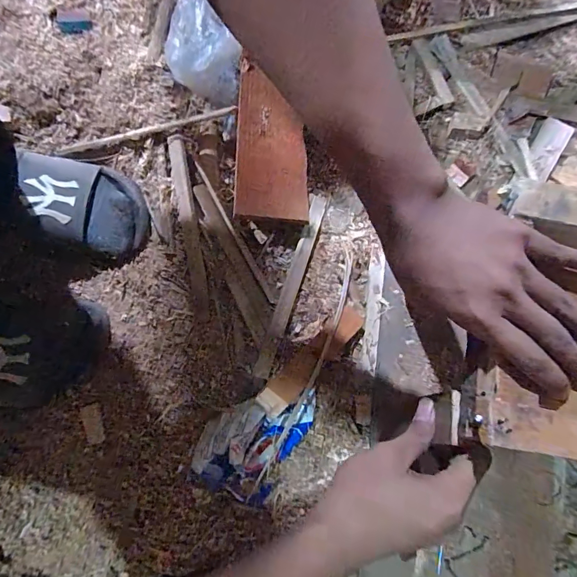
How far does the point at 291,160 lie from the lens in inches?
18.29

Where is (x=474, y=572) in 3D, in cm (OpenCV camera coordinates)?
(18.8, 28.6, 39.6)

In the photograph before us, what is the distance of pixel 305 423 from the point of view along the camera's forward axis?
1.459ft

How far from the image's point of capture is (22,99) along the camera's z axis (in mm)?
508

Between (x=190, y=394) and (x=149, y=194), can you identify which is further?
(x=149, y=194)

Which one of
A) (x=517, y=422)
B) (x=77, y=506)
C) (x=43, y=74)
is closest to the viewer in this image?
(x=517, y=422)

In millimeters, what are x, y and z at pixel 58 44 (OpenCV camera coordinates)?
(-309, -328, 528)

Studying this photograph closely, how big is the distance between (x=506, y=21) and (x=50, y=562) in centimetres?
87.5

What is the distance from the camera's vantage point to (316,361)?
1.524 feet

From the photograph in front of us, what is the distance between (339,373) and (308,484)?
0.125 m

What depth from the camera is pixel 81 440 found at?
1.453 feet

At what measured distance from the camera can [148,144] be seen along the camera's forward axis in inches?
19.47

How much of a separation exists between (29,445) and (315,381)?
1.078 feet

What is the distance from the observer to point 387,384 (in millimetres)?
449

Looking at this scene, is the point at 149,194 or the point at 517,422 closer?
the point at 517,422

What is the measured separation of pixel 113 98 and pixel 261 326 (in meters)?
0.352

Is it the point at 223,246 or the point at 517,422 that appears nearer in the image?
the point at 517,422

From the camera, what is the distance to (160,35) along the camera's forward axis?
0.525 metres

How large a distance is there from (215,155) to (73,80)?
0.216 metres

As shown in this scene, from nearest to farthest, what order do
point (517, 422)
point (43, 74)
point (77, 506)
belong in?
1. point (517, 422)
2. point (77, 506)
3. point (43, 74)

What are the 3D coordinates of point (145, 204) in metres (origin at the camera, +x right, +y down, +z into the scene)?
(-0.176, -0.103, 0.482)

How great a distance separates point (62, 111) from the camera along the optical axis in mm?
513

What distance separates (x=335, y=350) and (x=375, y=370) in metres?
0.051
